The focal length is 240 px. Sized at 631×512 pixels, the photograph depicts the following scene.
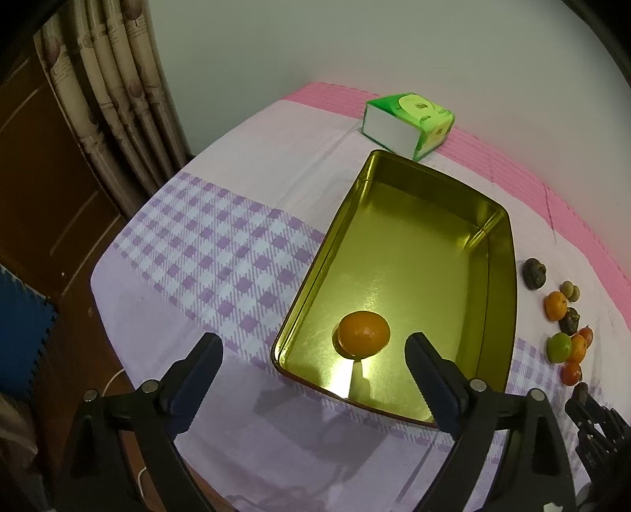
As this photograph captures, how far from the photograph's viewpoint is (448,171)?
304 millimetres

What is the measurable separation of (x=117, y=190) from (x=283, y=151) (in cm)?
87.0

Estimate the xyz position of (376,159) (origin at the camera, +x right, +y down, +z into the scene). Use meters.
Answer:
(0.068, -0.118, 0.240)

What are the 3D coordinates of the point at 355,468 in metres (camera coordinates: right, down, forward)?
(0.032, 0.158, 0.142)

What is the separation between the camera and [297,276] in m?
0.22

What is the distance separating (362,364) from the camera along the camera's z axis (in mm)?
183

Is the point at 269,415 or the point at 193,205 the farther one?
the point at 193,205

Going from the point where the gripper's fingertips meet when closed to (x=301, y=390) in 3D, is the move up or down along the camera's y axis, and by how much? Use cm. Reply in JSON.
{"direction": "down", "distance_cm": 6.1}

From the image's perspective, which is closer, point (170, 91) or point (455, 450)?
point (455, 450)

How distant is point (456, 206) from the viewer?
0.24m

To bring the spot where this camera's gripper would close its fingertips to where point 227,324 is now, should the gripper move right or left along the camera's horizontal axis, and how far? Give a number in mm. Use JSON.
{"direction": "left", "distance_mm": 73}

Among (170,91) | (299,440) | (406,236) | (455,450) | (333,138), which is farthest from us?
(170,91)

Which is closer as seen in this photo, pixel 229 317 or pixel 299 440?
pixel 299 440

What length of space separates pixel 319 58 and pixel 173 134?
0.75 meters

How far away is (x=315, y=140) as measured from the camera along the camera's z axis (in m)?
0.32

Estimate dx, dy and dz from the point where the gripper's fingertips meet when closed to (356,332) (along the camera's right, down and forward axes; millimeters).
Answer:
(30, 11, 33)

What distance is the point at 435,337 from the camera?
0.631ft

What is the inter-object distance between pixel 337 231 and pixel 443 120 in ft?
0.85

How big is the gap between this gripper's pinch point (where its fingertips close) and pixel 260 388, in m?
0.08

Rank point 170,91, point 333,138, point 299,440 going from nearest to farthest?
point 299,440, point 333,138, point 170,91

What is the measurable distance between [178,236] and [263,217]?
98 mm

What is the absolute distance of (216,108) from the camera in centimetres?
66.2

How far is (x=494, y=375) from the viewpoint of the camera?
0.474 ft

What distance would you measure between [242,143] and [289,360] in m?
0.30

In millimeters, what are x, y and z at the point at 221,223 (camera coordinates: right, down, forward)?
(-99, -48, 244)

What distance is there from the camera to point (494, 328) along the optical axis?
0.18 meters

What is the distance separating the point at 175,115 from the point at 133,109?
21.4cm
